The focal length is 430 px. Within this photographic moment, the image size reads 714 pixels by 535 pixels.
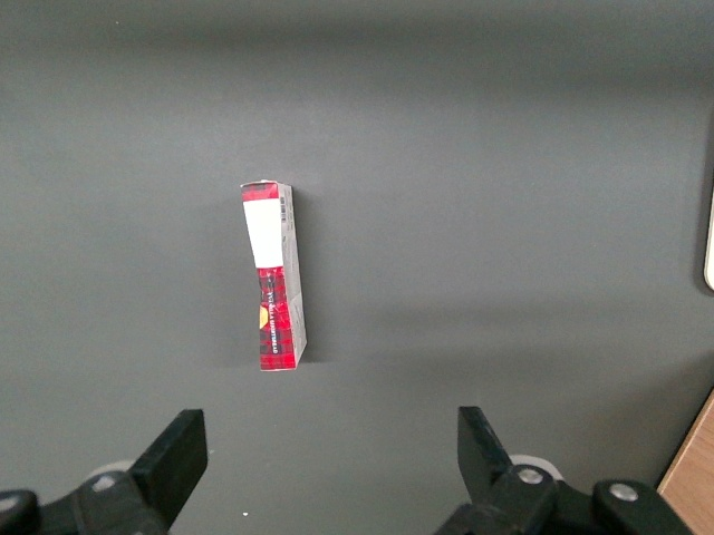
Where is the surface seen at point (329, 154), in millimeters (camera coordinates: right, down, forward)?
(-35, -139, 504)

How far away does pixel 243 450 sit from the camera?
576 mm

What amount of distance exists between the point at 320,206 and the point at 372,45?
0.620ft

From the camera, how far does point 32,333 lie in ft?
1.780

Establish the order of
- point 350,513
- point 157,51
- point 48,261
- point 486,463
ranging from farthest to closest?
point 350,513 > point 48,261 > point 157,51 > point 486,463

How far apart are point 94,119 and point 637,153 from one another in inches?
24.92

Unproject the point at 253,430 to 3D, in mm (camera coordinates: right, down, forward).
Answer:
(-140, 208, 569)

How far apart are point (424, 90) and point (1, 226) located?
47.5 centimetres

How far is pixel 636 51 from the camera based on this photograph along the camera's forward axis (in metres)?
0.483

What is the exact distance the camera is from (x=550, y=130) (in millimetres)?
498

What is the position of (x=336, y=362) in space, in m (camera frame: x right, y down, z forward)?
(-0.030, 0.114, 0.552)

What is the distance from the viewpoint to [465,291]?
1.755 ft

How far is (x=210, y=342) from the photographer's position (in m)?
0.546

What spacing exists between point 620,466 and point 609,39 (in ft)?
1.807

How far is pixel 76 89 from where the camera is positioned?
0.490 m

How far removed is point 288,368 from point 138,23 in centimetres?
42.0

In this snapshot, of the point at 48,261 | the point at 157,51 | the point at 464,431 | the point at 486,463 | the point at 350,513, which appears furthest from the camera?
the point at 350,513

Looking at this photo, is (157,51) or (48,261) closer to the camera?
(157,51)

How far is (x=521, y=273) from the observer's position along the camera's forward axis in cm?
53.0

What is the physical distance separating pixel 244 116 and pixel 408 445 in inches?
18.20

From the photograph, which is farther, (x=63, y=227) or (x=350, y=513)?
(x=350, y=513)

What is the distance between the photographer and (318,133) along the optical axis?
1.640ft

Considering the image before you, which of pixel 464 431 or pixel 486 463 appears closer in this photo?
pixel 486 463
